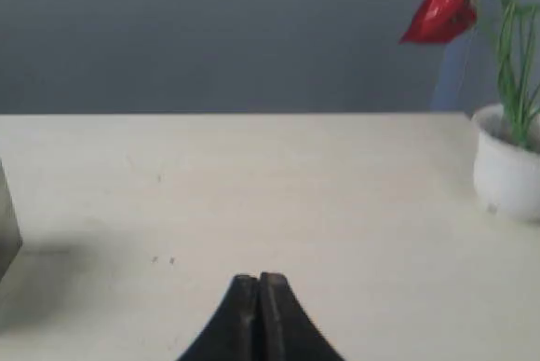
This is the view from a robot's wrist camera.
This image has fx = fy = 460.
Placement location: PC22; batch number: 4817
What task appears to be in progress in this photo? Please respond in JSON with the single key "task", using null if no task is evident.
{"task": null}
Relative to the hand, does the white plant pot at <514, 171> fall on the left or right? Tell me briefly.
Hmm, right.
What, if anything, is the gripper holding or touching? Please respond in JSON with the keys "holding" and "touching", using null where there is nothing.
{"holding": null, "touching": null}
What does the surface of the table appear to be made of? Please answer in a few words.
Pale wood or wood-like laminate
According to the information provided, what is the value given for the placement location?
The placement location is PC22.
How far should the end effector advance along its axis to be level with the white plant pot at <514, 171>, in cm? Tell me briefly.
32.9 centimeters along the approach axis.
